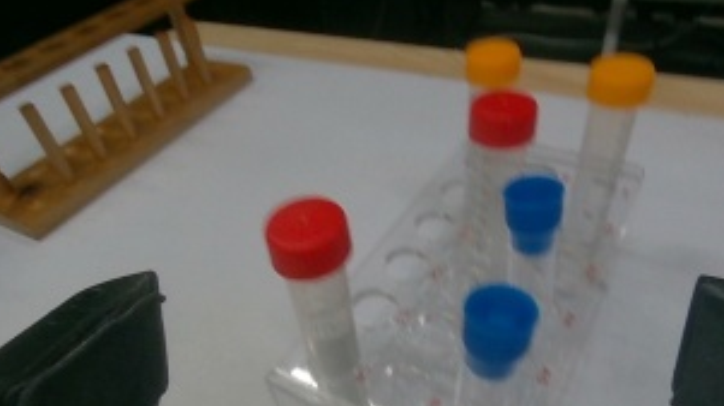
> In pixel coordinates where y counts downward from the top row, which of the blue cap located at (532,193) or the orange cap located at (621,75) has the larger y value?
the blue cap
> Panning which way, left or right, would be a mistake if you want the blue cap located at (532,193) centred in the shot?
left
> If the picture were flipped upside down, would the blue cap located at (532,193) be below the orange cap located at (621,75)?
no
